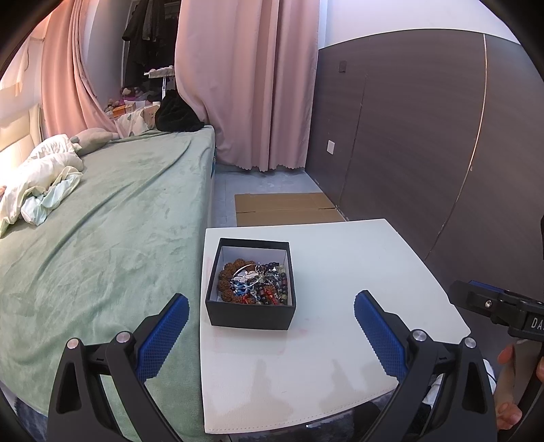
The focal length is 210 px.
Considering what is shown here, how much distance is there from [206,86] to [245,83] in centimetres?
29.9

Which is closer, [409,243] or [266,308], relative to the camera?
[266,308]

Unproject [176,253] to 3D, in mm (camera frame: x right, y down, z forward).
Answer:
(-179, 38, 365)

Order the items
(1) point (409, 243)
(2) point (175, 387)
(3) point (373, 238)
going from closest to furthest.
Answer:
1. (2) point (175, 387)
2. (3) point (373, 238)
3. (1) point (409, 243)

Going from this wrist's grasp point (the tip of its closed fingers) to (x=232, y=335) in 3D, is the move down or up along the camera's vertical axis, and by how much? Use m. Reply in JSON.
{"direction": "down", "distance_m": 0.101}

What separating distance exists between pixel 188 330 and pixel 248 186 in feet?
4.755

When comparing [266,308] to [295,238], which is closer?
[266,308]

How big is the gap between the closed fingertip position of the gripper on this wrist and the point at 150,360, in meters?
0.086

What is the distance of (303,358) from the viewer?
0.752 feet

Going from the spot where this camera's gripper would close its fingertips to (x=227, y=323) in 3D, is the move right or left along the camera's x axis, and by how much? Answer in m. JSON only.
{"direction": "left", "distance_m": 0.058}

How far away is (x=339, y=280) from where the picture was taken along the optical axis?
341mm

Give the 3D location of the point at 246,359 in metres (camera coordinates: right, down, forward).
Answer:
(-0.031, 0.157, 0.224)

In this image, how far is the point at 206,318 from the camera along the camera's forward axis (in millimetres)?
265

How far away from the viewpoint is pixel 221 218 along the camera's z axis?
1.251 metres

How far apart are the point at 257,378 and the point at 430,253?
80.5 centimetres

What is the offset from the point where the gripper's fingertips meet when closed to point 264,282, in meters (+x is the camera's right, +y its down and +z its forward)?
(-0.011, 0.036, 0.161)

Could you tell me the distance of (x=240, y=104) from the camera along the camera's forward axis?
4.600ft

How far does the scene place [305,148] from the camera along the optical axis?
1722mm

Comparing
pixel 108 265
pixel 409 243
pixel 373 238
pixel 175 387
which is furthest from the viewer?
pixel 409 243

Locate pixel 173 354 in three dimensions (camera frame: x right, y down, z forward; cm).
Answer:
(-12.8, 15.7, 21.5)

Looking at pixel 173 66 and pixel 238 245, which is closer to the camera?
pixel 238 245

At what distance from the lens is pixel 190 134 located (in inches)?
45.53

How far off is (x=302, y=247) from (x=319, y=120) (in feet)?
4.901

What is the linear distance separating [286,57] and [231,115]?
0.667 m

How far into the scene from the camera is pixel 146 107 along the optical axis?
51.46 inches

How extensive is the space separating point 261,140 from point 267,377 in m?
1.660

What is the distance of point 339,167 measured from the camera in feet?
4.364
